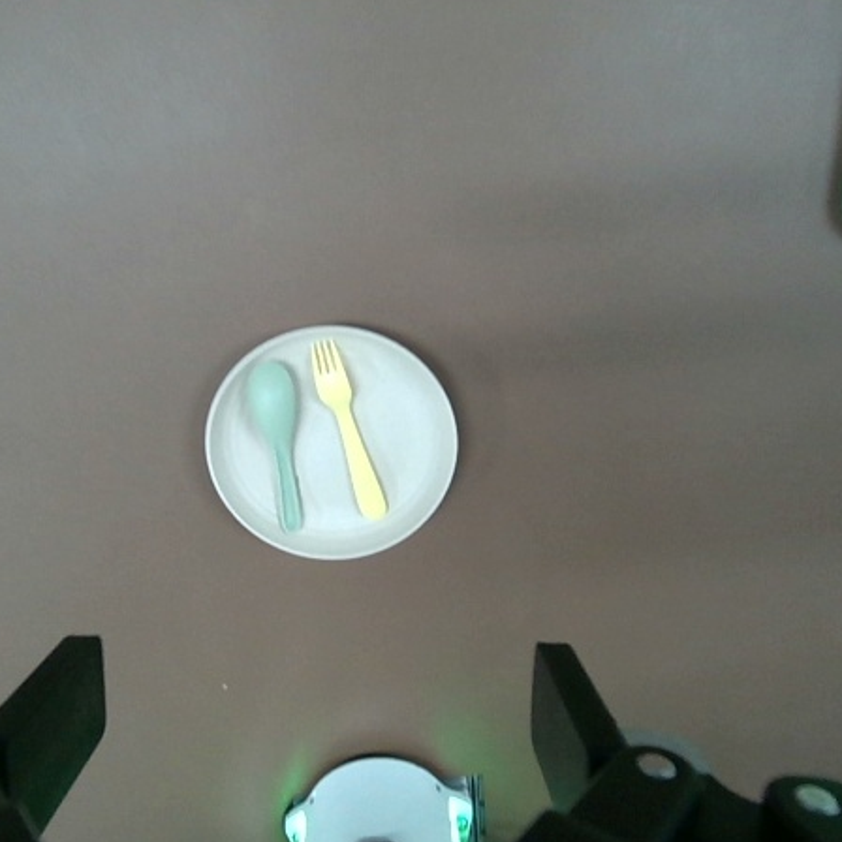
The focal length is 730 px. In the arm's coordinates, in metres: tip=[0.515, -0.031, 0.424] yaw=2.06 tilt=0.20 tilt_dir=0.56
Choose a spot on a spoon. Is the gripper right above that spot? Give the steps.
Spoon: pixel (271, 382)
Going straight down, the gripper lands at: (344, 335)
Gap right in the image ~ -0.057 m
Gap up in the image ~ -0.034 m
Image right, in the arm's axes = (cos(yaw), sin(yaw)) = (cos(2.06), sin(2.06)) = (-0.470, 0.883)
Image up, in the arm's axes = (-sin(yaw), cos(yaw)) = (-0.883, -0.470)
Move = gap right * image right + gap up * image up = -0.057 * (-0.470, 0.883) + (-0.034) * (-0.883, -0.470) = (0.057, -0.034) m
Goal = tip + move = (0.515, -0.031) + (0.057, -0.034) = (0.572, -0.065) m
Length of the move = sqrt(0.057**2 + (-0.034)**2) = 0.066 m
Lined up (within 0.02 m)? 0.066 >= 0.02, so no
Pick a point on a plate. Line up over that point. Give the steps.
Plate: pixel (401, 401)
Going straight down, the gripper lands at: (344, 335)
Gap right in the image ~ 0.044 m
Gap up in the image ~ -0.056 m
Image right, in the arm's axes = (cos(yaw), sin(yaw)) = (cos(2.06), sin(2.06)) = (-0.470, 0.883)
Image up, in the arm's axes = (-sin(yaw), cos(yaw)) = (-0.883, -0.470)
Move = gap right * image right + gap up * image up = 0.044 * (-0.470, 0.883) + (-0.056) * (-0.883, -0.470) = (0.029, 0.065) m
Goal = tip + move = (0.515, -0.031) + (0.029, 0.065) = (0.544, 0.034) m
Length of the move = sqrt(0.029**2 + 0.065**2) = 0.071 m
Lined up to begin with (within 0.02 m)? 0.071 >= 0.02, so no
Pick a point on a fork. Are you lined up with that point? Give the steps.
Fork: pixel (333, 386)
Going straight down, the gripper lands at: (344, 335)
Gap right in the image ~ -0.009 m
Gap up in the image ~ -0.039 m
Image right, in the arm's axes = (cos(yaw), sin(yaw)) = (cos(2.06), sin(2.06)) = (-0.470, 0.883)
Image up, in the arm's axes = (-sin(yaw), cos(yaw)) = (-0.883, -0.470)
Move = gap right * image right + gap up * image up = -0.009 * (-0.470, 0.883) + (-0.039) * (-0.883, -0.470) = (0.039, 0.010) m
Goal = tip + move = (0.515, -0.031) + (0.039, 0.010) = (0.554, -0.021) m
Length of the move = sqrt(0.039**2 + 0.010**2) = 0.040 m
Lined up (within 0.02 m)? 0.040 >= 0.02, so no
